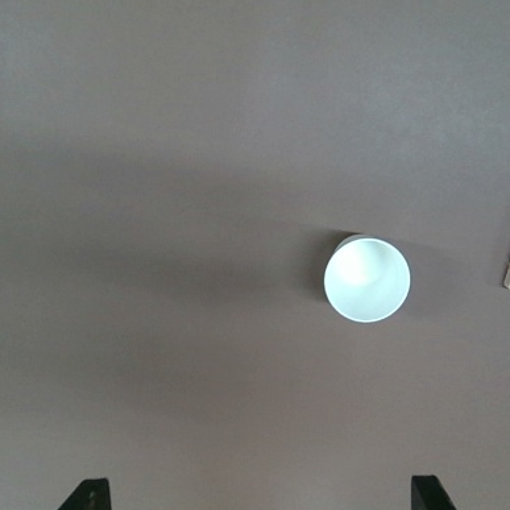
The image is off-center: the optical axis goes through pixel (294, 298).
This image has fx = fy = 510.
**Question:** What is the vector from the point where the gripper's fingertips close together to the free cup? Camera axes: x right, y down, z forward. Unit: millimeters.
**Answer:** [85, -80, 355]

